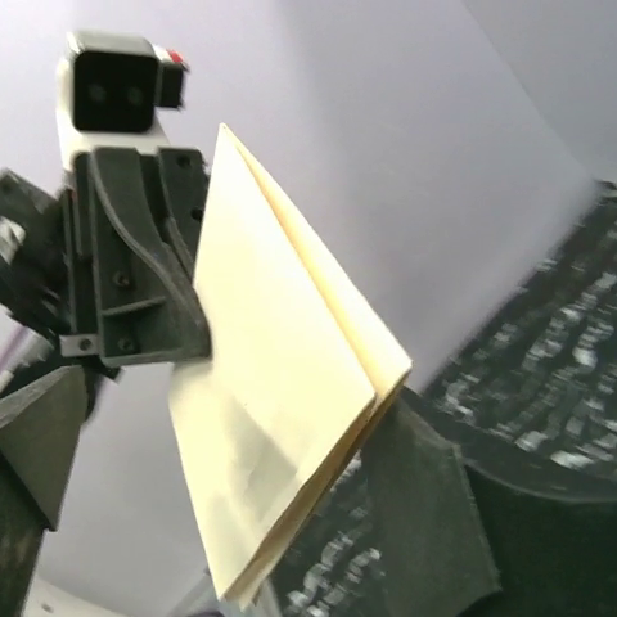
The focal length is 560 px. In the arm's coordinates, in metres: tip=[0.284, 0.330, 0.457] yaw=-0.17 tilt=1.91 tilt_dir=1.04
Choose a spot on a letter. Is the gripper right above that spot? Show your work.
Letter: at (278, 387)
Spot straight below the gripper: (248, 409)
Error right in the picture ≈ 0.014 m
Error up in the picture ≈ -0.010 m (measured in the arm's xy plane; from this camera angle, the point appears above the landing spot)
Picture right, in the arm's axes = (cos(yaw), sin(yaw)) = (cos(-0.17), sin(-0.17)) = (0.986, -0.169)
Picture up, in the arm's axes = (-sin(yaw), cos(yaw)) = (0.169, 0.986)
Move = error right * picture right + error up * picture up = 0.014 * (0.986, -0.169) + (-0.010) * (0.169, 0.986) = (0.012, -0.012) m
Goal = tip + move = (0.284, 0.330) + (0.012, -0.012) = (0.296, 0.318) m
Length of the move = sqrt(0.012^2 + (-0.012)^2) = 0.017 m
Lined up (within 0.02 m)? 0.017 < 0.02, so yes
